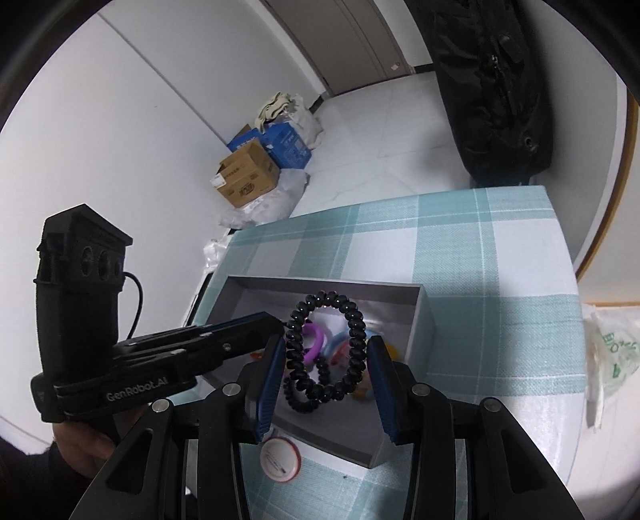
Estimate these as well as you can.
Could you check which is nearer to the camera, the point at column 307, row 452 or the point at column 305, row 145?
point at column 307, row 452
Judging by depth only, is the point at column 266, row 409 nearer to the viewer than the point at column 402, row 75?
Yes
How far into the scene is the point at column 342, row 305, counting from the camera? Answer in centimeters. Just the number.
13.1
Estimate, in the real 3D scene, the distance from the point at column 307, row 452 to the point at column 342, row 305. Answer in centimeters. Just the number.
12.9
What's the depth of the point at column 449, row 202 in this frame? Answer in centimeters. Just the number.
21.7
